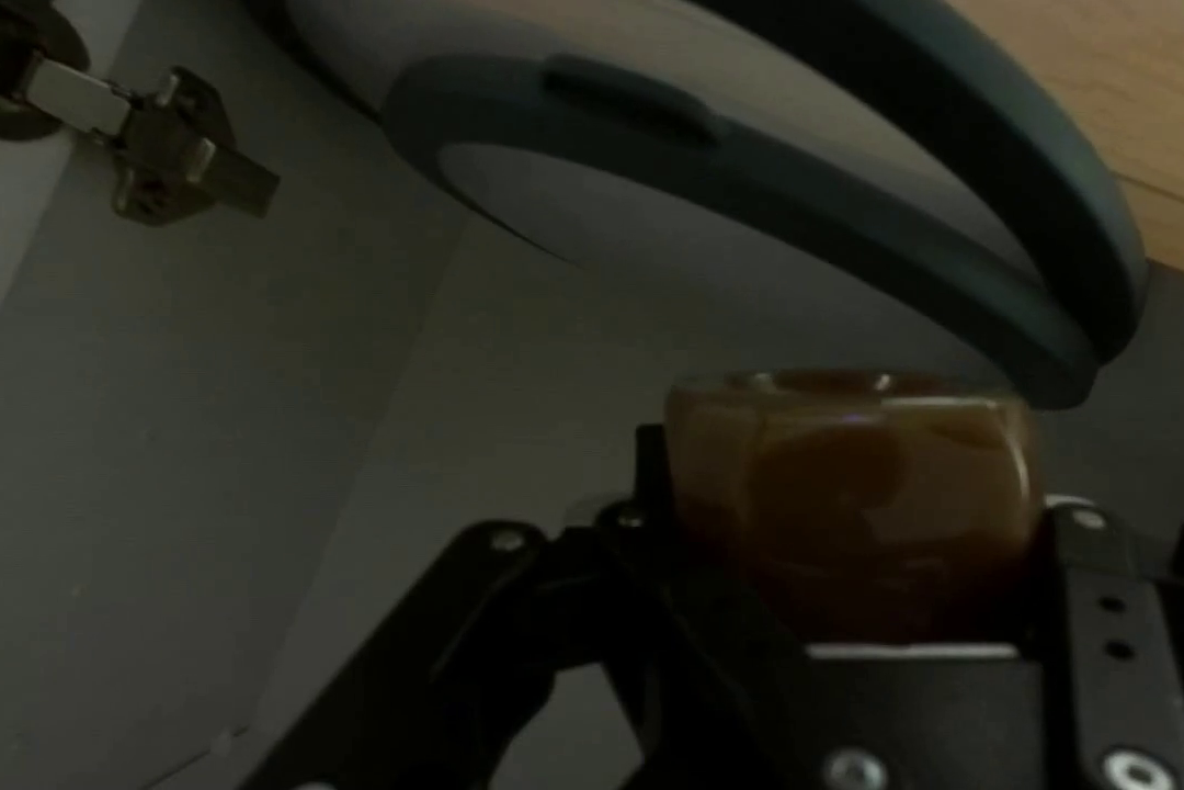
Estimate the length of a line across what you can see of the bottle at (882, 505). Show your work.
True size ≈ 5.5 cm
Endpoints: (675, 505), (1042, 505)
Apparent size = 1042 − 675 = 367 px
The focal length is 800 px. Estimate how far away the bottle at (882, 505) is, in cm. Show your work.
Distance = focal length × true size / apparent size = 800 × 5.5 / 367 = 12.0 cm
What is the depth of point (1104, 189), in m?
0.188
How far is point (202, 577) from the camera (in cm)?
38.2
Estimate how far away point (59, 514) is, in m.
0.285
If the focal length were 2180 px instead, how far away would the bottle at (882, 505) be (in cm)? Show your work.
Distance = focal length × true size / apparent size = 2180 × 5.5 / 367 = 32.7 cm
